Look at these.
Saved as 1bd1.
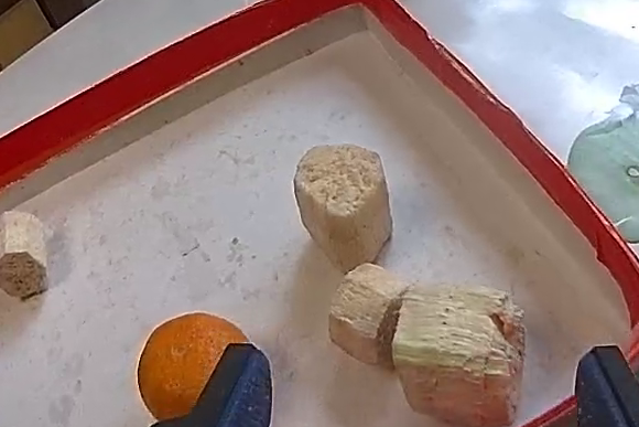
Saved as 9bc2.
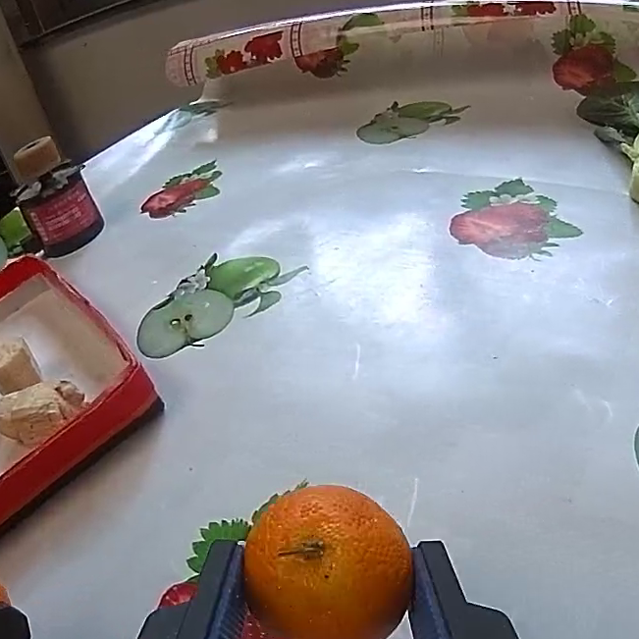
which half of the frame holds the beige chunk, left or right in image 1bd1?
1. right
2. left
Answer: 1. right
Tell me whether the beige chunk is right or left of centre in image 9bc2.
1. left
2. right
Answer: 1. left
